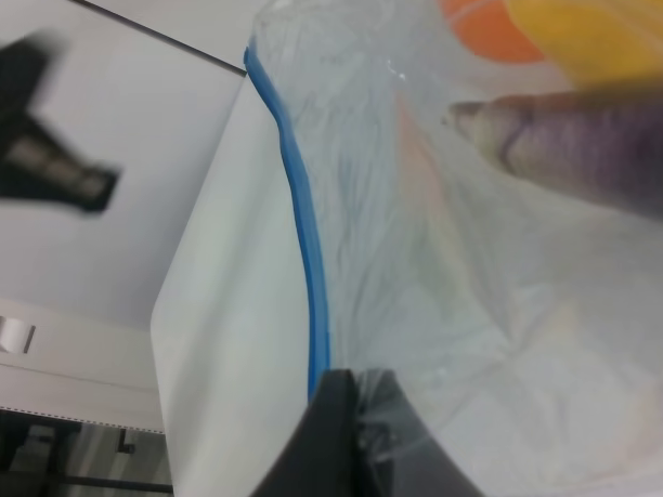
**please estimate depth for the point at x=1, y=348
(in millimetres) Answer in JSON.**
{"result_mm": 1335}

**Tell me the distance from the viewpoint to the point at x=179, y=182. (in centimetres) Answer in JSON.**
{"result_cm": 78.8}

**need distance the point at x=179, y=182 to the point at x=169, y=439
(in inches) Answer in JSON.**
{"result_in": 12.4}

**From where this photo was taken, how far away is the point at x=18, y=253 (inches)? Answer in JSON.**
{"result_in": 31.7}

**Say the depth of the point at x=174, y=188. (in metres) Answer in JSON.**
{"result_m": 0.791}

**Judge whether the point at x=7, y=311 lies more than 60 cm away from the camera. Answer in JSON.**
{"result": true}

